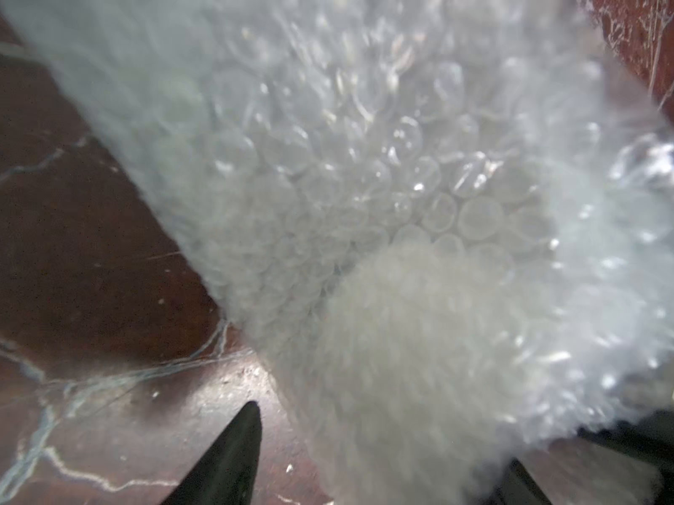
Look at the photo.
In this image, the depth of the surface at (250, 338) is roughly 12.2 cm.
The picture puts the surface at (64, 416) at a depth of 9.7 cm.
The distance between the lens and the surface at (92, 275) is 9.6 cm.
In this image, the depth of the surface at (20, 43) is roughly 8.2 cm.
